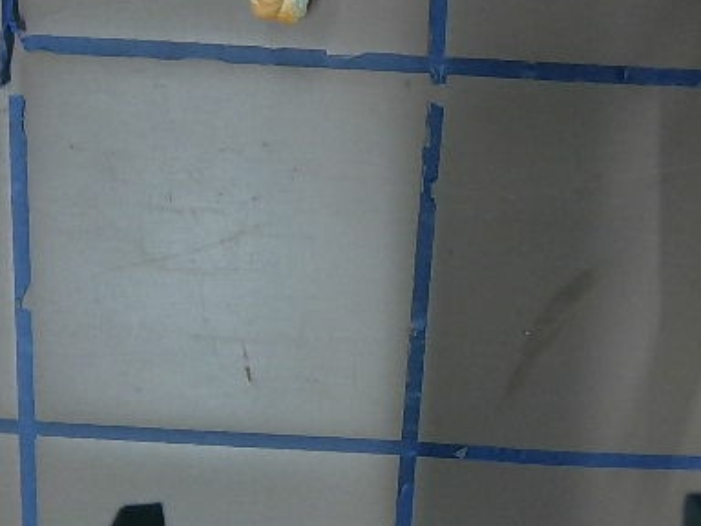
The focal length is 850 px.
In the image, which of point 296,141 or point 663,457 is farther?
point 663,457

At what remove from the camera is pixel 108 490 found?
21.38 inches

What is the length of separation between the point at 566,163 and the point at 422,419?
17.7 cm

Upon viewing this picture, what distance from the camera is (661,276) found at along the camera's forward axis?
509mm

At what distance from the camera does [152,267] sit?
19.69 inches

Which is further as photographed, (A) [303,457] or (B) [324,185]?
(A) [303,457]

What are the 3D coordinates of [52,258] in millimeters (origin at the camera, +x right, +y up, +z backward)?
(-174, 3, -500)

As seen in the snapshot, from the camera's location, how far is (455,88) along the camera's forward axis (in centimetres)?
46.4

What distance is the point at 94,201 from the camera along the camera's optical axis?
0.488m

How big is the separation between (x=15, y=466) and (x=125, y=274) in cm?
14.6

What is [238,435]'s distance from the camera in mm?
532

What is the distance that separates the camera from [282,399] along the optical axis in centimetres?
52.6

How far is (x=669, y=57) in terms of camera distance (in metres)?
0.464

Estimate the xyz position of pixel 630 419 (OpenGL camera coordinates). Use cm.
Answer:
(17.3, -9.6, -53.1)

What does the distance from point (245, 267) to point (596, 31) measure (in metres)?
0.238

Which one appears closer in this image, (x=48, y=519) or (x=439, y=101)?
(x=439, y=101)

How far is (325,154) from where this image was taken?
47.6 cm

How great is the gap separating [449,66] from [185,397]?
25.3 centimetres

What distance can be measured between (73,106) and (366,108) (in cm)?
16.2

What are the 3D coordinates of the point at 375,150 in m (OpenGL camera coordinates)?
(0.014, 0.063, -0.475)

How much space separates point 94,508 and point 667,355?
1.207 feet
